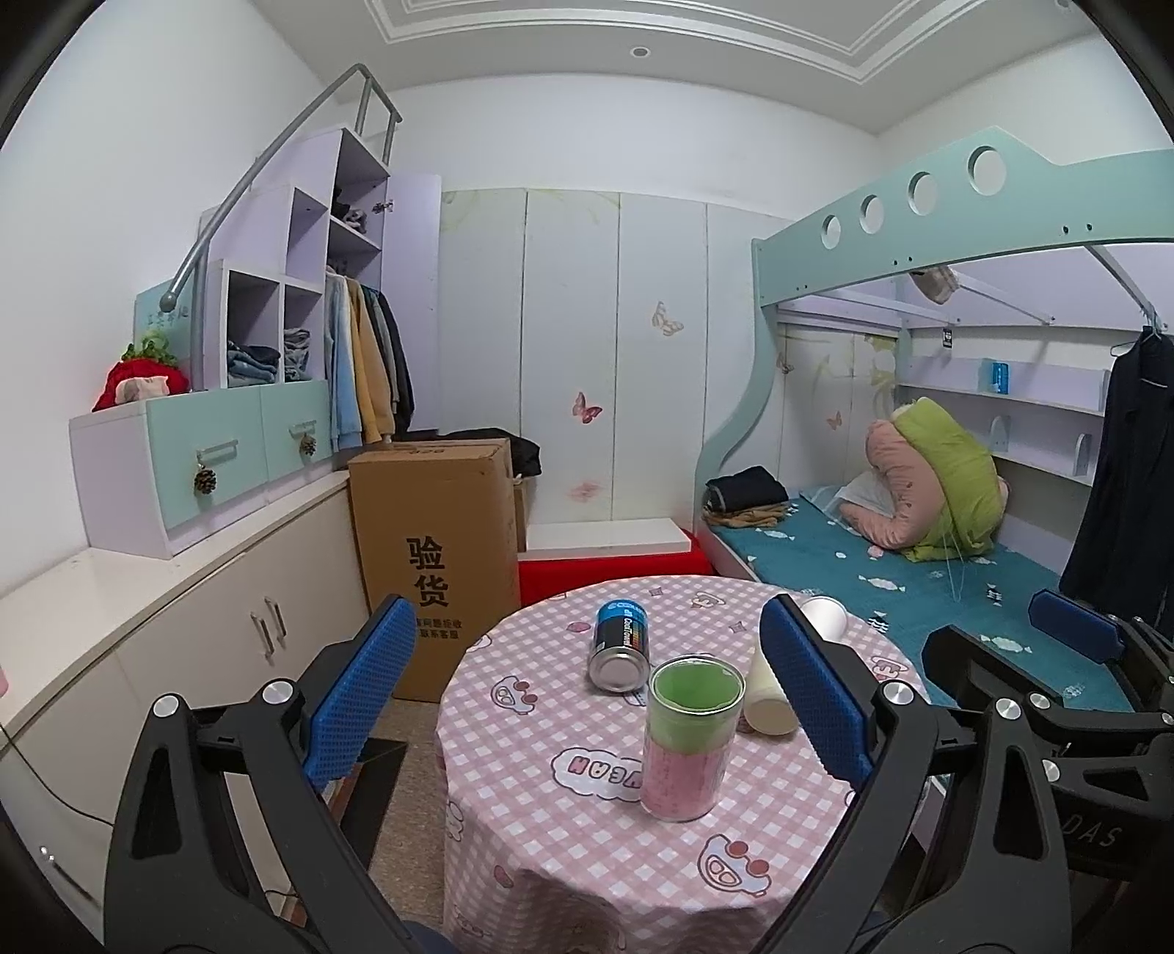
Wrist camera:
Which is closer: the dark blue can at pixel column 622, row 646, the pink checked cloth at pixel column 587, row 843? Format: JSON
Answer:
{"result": "pink checked cloth"}
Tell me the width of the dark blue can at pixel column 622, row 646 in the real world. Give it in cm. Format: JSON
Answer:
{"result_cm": 6.1}
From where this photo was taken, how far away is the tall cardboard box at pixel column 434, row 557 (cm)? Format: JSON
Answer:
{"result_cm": 120.8}
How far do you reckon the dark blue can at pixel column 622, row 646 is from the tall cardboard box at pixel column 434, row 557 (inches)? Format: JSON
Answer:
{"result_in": 35.5}
